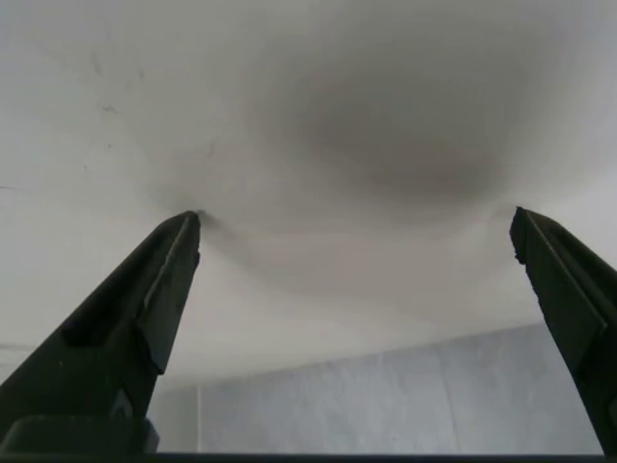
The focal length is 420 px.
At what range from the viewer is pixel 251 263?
19.6 centimetres

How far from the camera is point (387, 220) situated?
0.554 ft

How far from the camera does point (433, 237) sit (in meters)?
0.185

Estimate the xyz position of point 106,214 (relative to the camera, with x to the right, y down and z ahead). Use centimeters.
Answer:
(-6.8, -0.6, 14.5)

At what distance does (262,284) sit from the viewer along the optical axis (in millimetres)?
227

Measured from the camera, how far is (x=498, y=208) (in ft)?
0.535

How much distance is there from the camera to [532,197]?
15.2cm

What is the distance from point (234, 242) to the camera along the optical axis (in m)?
0.174

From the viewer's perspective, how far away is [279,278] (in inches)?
8.67

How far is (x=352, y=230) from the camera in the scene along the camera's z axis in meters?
0.173
